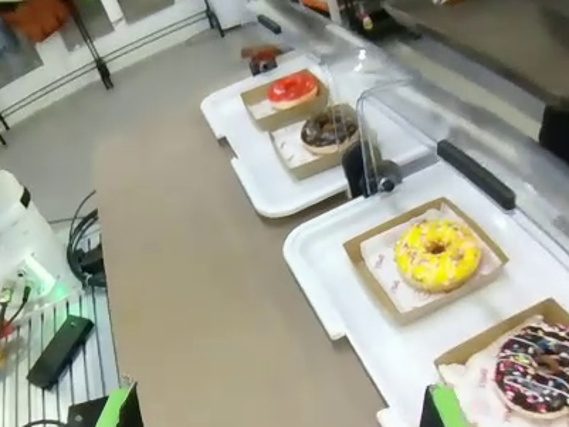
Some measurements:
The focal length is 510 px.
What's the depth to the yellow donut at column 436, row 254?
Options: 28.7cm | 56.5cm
56.5cm
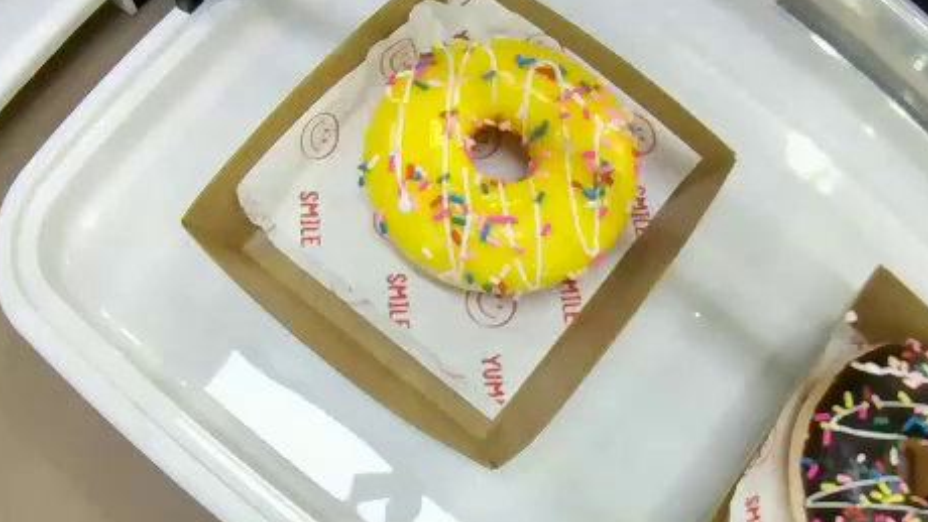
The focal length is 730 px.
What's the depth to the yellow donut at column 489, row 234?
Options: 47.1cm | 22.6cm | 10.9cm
22.6cm
